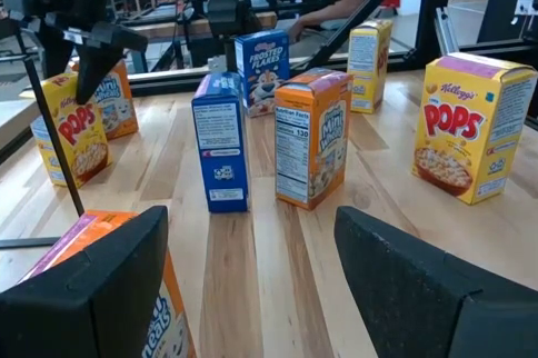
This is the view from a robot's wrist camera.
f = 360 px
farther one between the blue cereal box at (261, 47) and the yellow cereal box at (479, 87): the blue cereal box
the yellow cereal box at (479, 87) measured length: 13 cm
